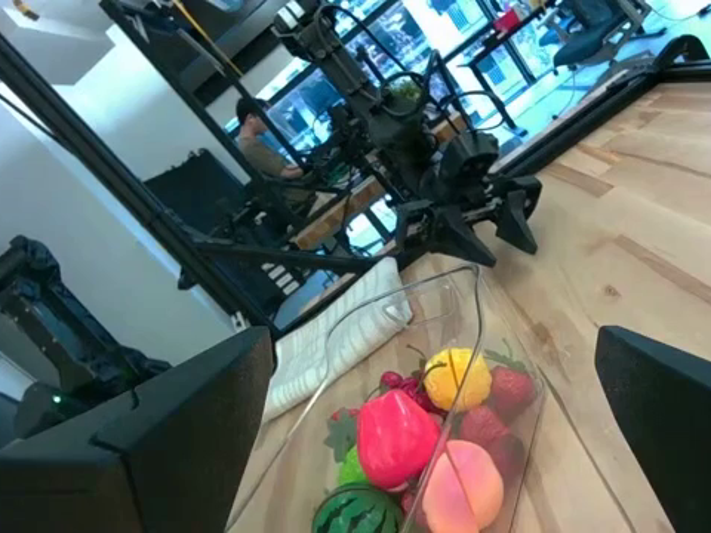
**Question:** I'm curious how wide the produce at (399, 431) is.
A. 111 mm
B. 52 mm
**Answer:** B. 52 mm

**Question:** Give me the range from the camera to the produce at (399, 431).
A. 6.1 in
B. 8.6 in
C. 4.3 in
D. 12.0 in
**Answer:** D. 12.0 in

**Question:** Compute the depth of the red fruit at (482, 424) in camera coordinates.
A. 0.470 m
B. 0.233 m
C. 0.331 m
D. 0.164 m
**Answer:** C. 0.331 m

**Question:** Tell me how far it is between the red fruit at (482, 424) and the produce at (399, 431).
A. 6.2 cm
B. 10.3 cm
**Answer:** A. 6.2 cm

